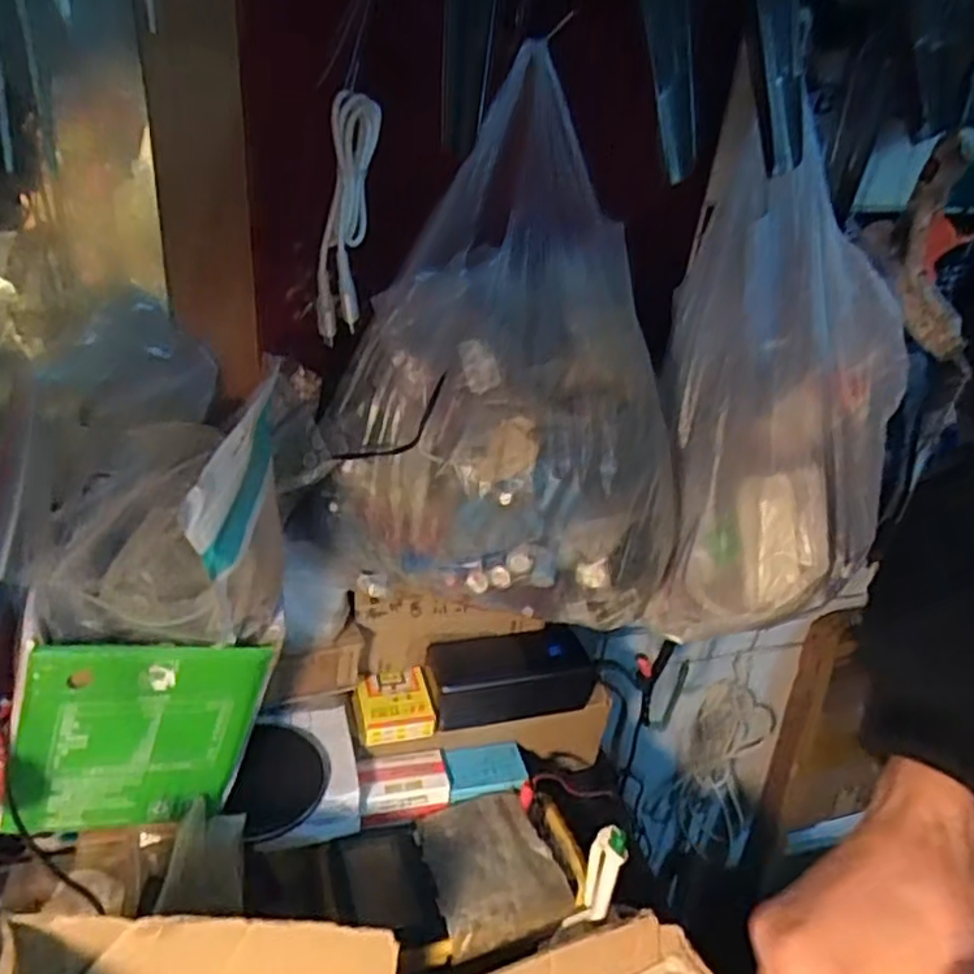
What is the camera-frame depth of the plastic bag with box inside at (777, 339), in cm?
55.3
